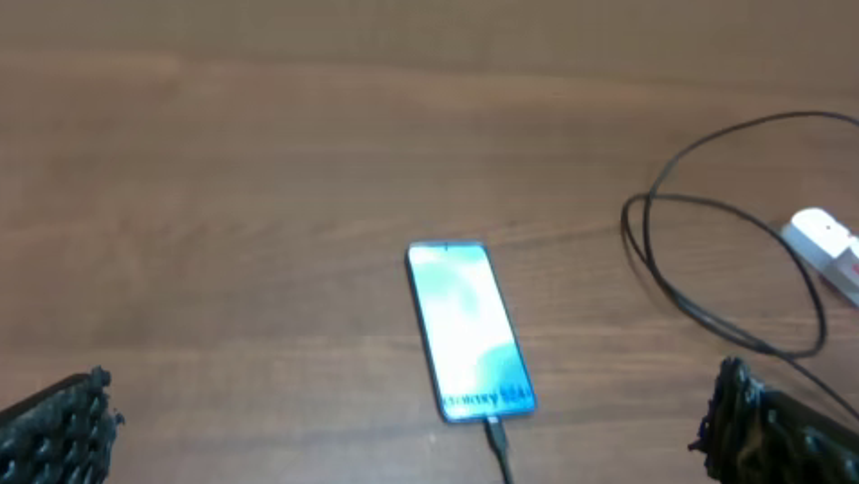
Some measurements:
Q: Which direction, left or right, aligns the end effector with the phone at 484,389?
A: Right
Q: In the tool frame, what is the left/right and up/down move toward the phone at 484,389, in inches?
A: Right by 2.8 in, down by 9.9 in
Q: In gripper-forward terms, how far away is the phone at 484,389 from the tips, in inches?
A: 10.4 in
